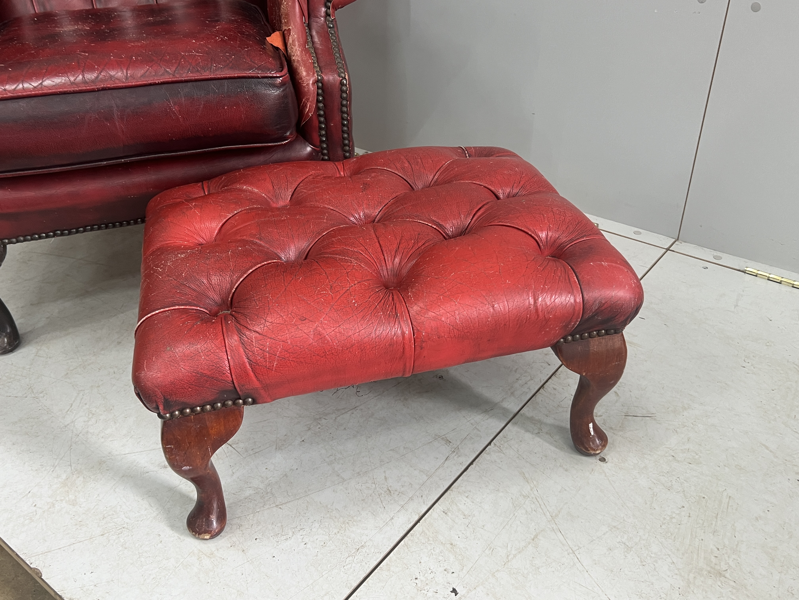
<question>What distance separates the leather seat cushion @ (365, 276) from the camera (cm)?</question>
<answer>About 119.6 cm.</answer>
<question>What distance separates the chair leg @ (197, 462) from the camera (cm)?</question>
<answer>About 120.1 cm.</answer>
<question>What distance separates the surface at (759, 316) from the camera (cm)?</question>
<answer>About 167.2 cm.</answer>
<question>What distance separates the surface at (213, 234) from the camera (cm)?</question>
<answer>About 132.3 cm.</answer>
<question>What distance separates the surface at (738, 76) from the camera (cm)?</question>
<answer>About 166.9 cm.</answer>
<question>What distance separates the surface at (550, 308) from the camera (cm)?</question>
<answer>About 118.5 cm.</answer>
